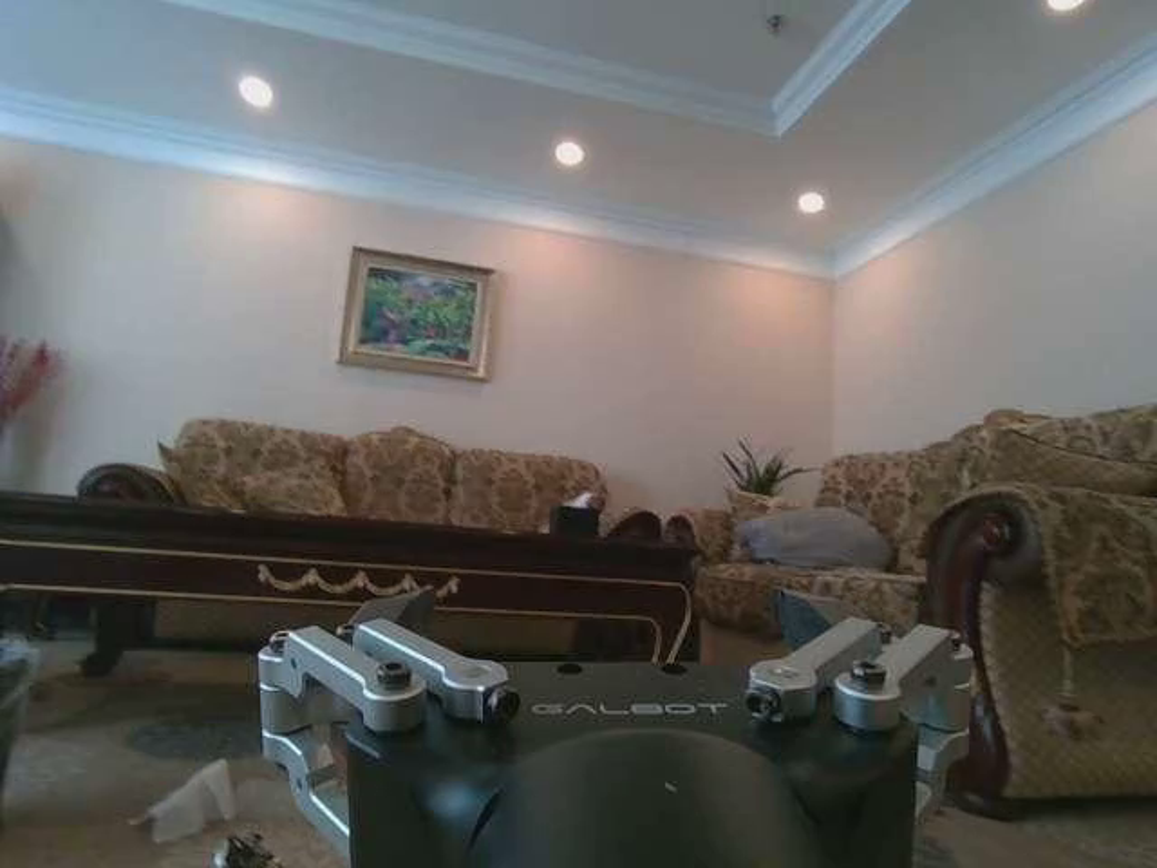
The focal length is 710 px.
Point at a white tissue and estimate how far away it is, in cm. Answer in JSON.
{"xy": [190, 800], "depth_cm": 110.5}
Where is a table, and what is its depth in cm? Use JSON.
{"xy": [364, 563], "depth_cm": 170.2}
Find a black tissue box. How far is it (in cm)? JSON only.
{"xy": [579, 516], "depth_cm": 203.9}
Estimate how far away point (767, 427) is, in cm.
444.7
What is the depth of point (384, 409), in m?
3.893
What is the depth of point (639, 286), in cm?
437.2
